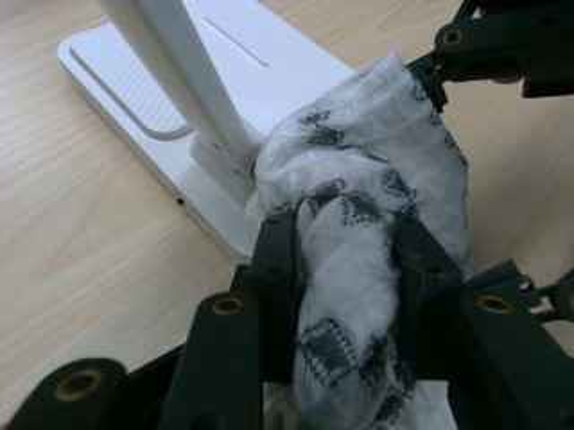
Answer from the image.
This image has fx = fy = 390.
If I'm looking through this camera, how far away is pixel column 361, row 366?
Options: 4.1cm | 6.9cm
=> 6.9cm
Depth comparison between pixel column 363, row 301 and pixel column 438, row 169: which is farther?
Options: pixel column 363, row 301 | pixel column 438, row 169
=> pixel column 438, row 169
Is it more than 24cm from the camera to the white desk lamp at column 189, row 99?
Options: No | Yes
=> No
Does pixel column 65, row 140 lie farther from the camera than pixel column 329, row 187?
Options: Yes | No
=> Yes
